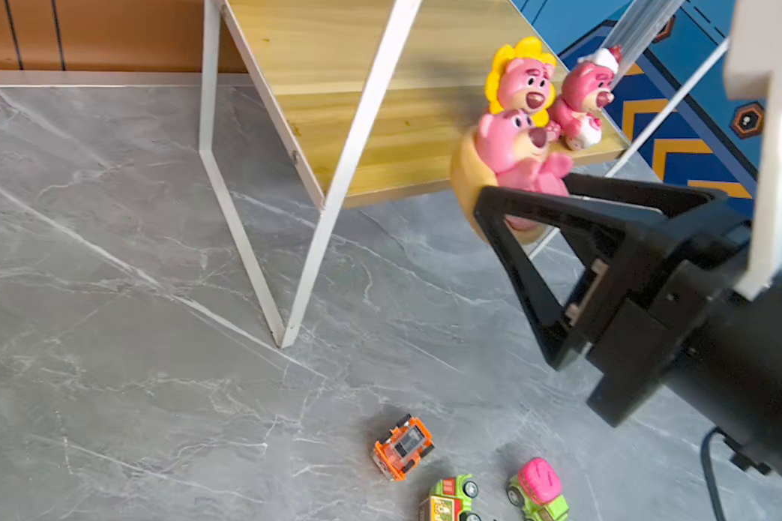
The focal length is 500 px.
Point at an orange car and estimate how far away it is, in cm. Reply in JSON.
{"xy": [403, 447], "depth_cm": 36.5}
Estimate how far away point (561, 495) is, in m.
0.388
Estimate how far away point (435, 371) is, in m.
0.442
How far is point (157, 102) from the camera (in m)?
0.493
